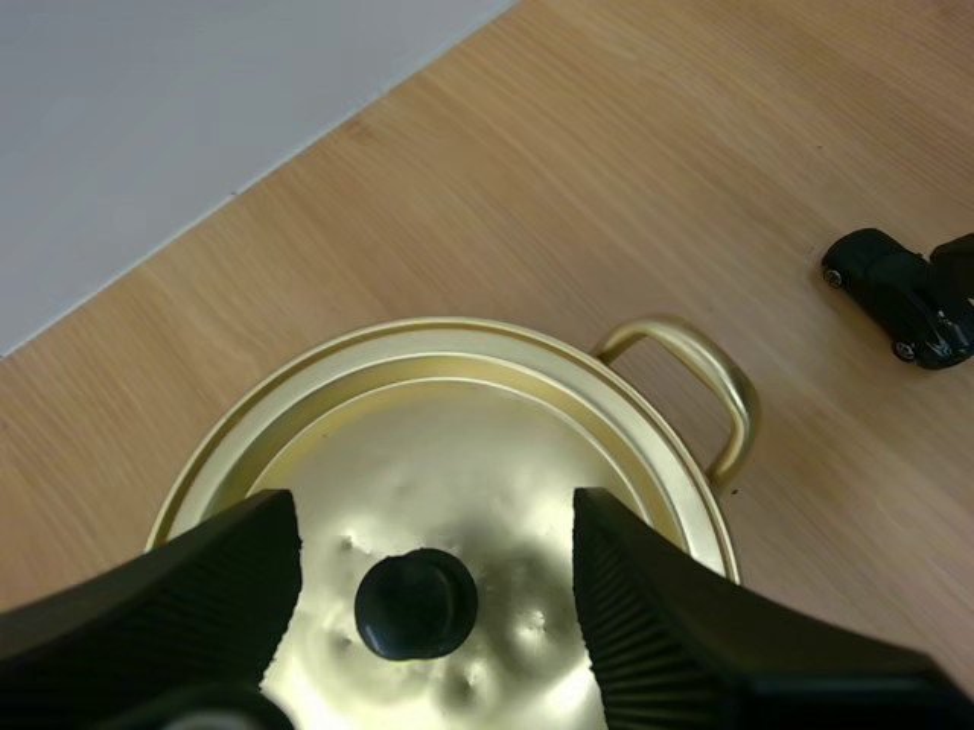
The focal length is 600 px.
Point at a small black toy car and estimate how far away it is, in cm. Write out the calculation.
Pixel: (915, 295)
Edges: (897, 244), (897, 356)
Size in pixels = 356 - 244 = 112 px
Actual size ≈ 4.7 cm
Distance = focal length * actual size / size in pixels = 600 * 4.7 / 112 = 25.2 cm
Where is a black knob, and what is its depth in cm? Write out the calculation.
Pixel: (417, 596)
Edges: (416, 551), (416, 657)
Size in pixels = 657 - 551 = 106 px
Actual size ≈ 2.4 cm
Distance = focal length * actual size / size in pixels = 600 * 2.4 / 106 = 13.6 cm
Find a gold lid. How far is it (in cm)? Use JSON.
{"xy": [445, 434], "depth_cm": 18.6}
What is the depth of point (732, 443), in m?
0.160
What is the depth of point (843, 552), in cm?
22.5
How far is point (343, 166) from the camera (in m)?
0.310
